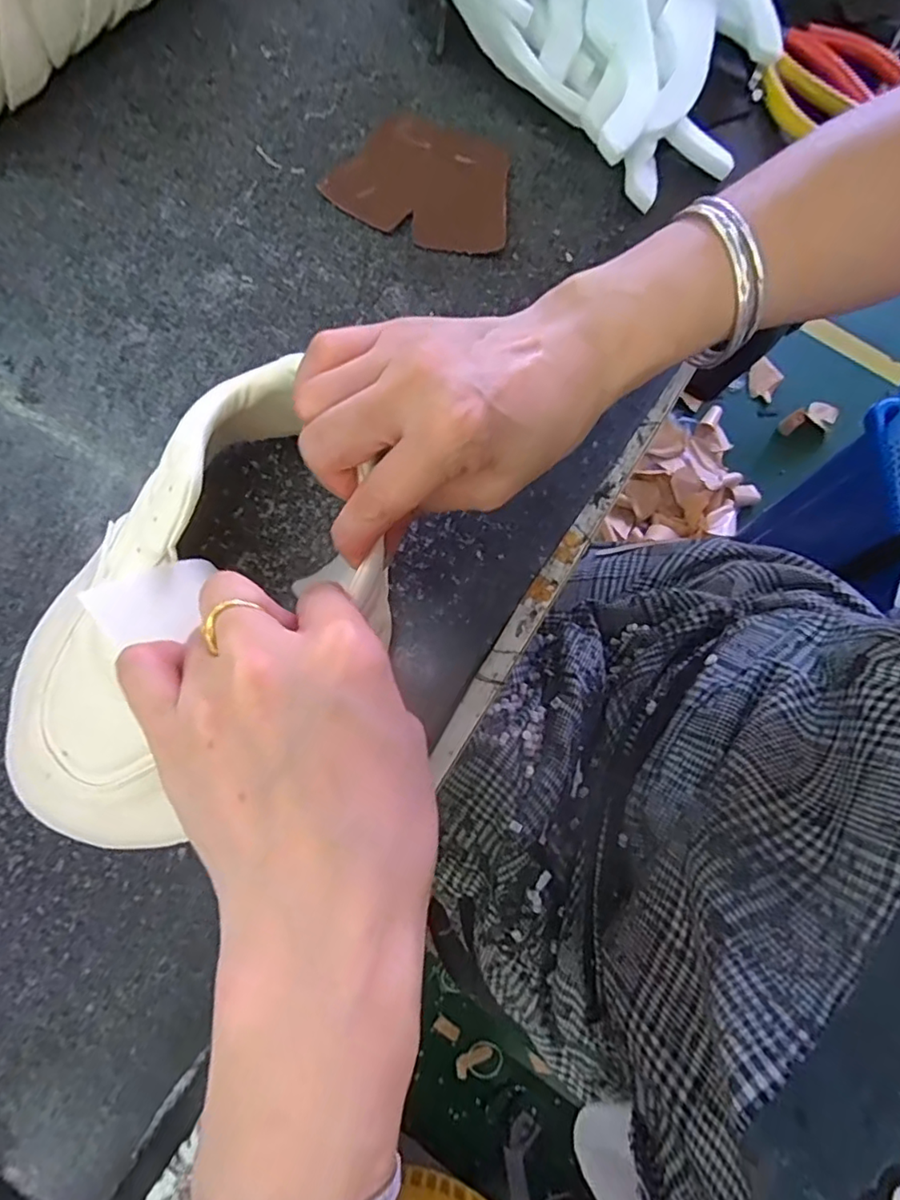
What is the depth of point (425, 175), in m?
0.33
